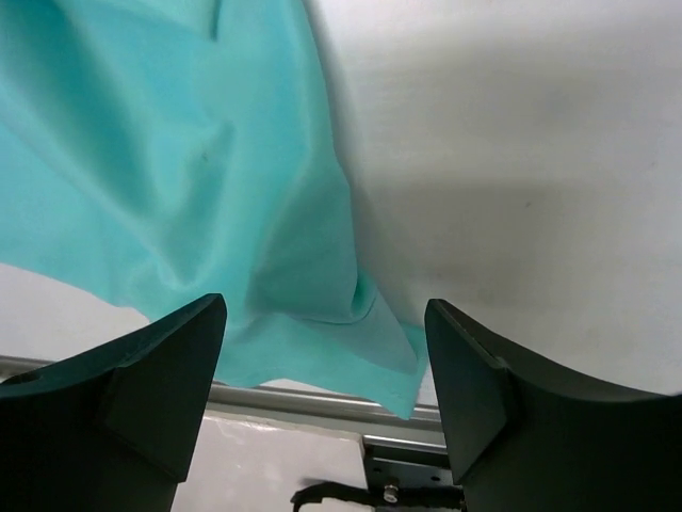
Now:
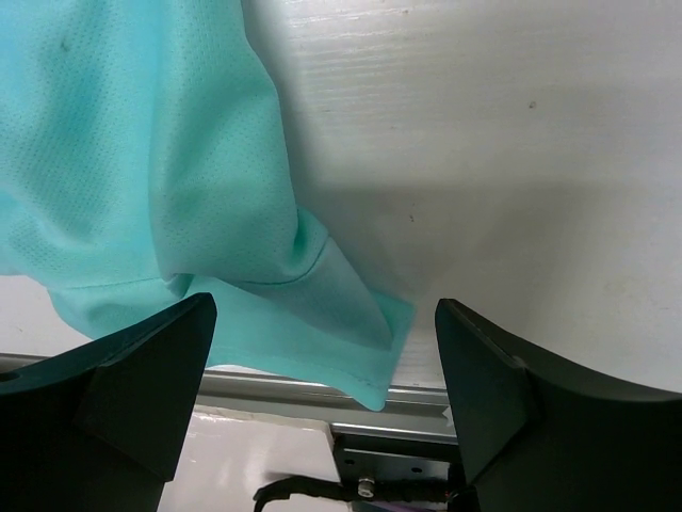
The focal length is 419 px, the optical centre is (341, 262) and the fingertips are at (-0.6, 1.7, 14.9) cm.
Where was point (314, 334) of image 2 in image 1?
[362, 361]
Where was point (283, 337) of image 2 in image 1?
[337, 363]
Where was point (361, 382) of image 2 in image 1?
[393, 395]
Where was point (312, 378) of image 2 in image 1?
[355, 392]
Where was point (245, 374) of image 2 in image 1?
[295, 391]
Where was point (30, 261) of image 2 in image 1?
[144, 296]
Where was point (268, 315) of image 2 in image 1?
[327, 346]
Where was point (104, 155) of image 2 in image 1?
[216, 225]
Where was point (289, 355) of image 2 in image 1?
[339, 377]
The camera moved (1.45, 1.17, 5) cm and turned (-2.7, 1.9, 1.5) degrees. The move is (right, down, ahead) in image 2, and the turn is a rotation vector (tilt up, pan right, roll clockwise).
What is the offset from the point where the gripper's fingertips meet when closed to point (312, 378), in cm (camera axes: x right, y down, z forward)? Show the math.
Same point in image 1: (355, 392)
Lens distortion: small
Corrected for the turn = (355, 392) rotated by (2.7, -1.9, -1.5) degrees = (344, 370)
Parallax in x = 344 - 312 = 32 px
Pixels from centre = 344 - 341 = 3 px
Depth = (focal length * move right - pixels from centre * move ahead) / parallax = (419 * 1.45 - 3 * 5) / 32 = (607.55 - 15) / 32 = 592.55 / 32 = 18.5 cm
Right of the camera = (x - centre x) * depth / focal length = (312 - 341) * 18.5 / 419 = -1.3 cm
Down from the camera = (y - centre y) * depth / focal length = (378 - 262) * 18.5 / 419 = 5.1 cm
Offset = (right, down, depth) - fingertips = (-1.3, 5.1, 18.5) - (-0.6, 1.7, 14.9) = (-0.7, 3.4, 3.6) cm
If I closed now, would that point be between the fingertips? no
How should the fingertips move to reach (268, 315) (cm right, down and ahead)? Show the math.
Same point in image 1: (327, 346)
Lens distortion: small
Corrected for the turn = (327, 346) rotated by (2.7, -1.9, -1.5) degrees = (315, 326)
Parallax in x = 315 - 268 = 47 px
Pixels from centre = 315 - 341 = -26 px
Depth = (focal length * move right - pixels from centre * move ahead) / parallax = (419 * 1.45 - (-26) * 5) / 47 = (607.55 - (-130)) / 47 = 737.55 / 47 = 15.7 cm
Right of the camera = (x - centre x) * depth / focal length = (268 - 341) * 15.7 / 419 = -2.7 cm
Down from the camera = (y - centre y) * depth / focal length = (315 - 262) * 15.7 / 419 = 2.0 cm
Offset = (right, down, depth) - fingertips = (-2.7, 2.0, 15.7) - (-0.6, 1.7, 14.9) = (-2.1, 0.3, 0.8) cm
If I closed now, would that point be between the fingertips? maybe
